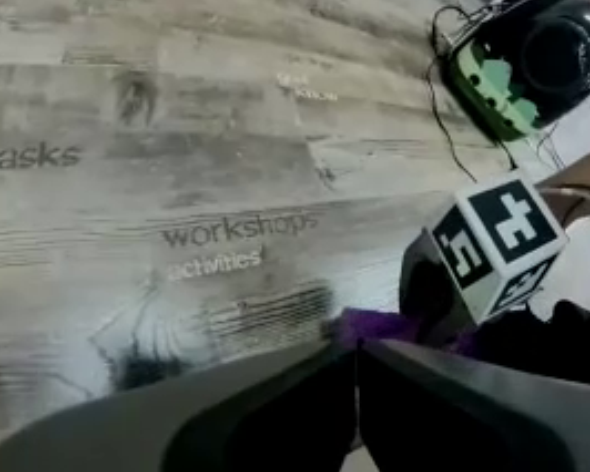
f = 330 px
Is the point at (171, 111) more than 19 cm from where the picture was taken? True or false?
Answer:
True.
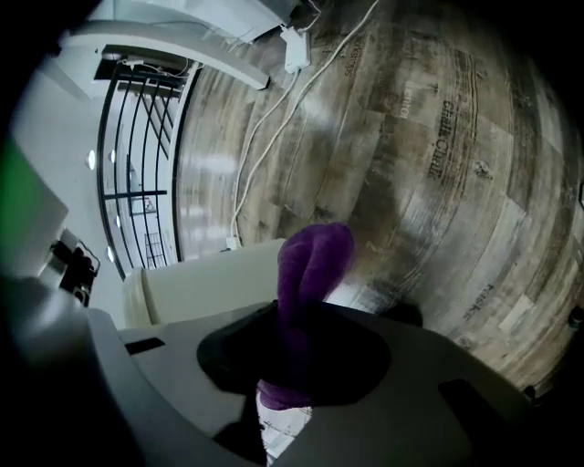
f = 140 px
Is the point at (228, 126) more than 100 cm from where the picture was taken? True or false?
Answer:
False.
